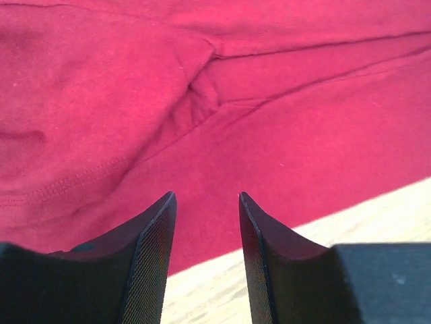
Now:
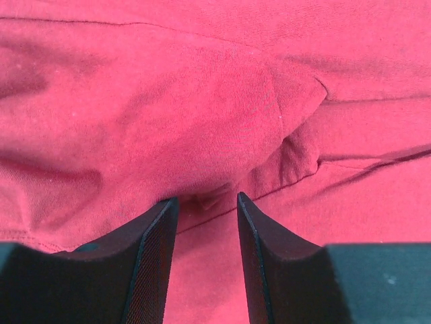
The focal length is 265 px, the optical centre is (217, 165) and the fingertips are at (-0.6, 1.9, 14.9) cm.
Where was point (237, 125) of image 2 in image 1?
[152, 80]
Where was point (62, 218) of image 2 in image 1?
[13, 171]
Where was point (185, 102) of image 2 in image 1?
[108, 66]
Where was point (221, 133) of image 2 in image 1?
[142, 89]
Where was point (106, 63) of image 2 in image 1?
[38, 37]
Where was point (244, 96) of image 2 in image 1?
[152, 57]
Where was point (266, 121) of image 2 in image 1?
[172, 73]
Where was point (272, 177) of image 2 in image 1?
[186, 121]
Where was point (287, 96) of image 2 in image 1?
[184, 53]
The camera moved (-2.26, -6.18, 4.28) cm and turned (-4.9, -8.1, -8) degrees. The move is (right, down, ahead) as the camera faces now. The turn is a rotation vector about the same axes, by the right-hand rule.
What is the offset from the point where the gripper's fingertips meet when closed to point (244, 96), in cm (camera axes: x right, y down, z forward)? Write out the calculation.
Same point in image 1: (152, 57)
Lens distortion: small
Corrected for the turn = (152, 57) rotated by (4.9, 8.1, 8) degrees = (206, 26)
Disparity in y = 26 - 96 = -70 px
Pixels from centre = 26 - 165 = -139 px
Depth = (focal length × move down - pixels from centre × move ahead) / disparity = (265 × (-6.18) - (-139) × 4.28) / (-70) = (-1637.7 - (-594.92)) / (-70) = -1042.78 / (-70) = 14.9 cm
Right of the camera = (x - centre x) × depth / focal length = (244 - 217) × 14.9 / 265 = 1.5 cm
Down from the camera = (y - centre y) × depth / focal length = (96 - 165) × 14.9 / 265 = -3.9 cm
From the fingertips = (right, down, depth) - fingertips = (1.5, -3.9, 14.9) - (-0.6, 1.9, 14.9) = (2.1, -5.8, 0.0) cm
Between the fingers? no
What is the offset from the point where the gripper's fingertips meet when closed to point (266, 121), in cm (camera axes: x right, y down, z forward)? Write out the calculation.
Same point in image 1: (172, 73)
Lens distortion: small
Corrected for the turn = (172, 73) rotated by (4.9, 8.1, 8) degrees = (224, 45)
Disparity in y = 45 - 121 = -76 px
Pixels from centre = 45 - 165 = -120 px
Depth = (focal length × move down - pixels from centre × move ahead) / disparity = (265 × (-6.18) - (-120) × 4.28) / (-76) = (-1637.7 - (-513.6)) / (-76) = -1124.1 / (-76) = 14.8 cm
Right of the camera = (x - centre x) × depth / focal length = (266 - 217) × 14.8 / 265 = 2.7 cm
Down from the camera = (y - centre y) × depth / focal length = (121 - 165) × 14.8 / 265 = -2.5 cm
From the fingertips = (right, down, depth) - fingertips = (2.7, -2.5, 14.8) - (-0.6, 1.9, 14.9) = (3.3, -4.4, -0.1) cm
Between the fingers? no
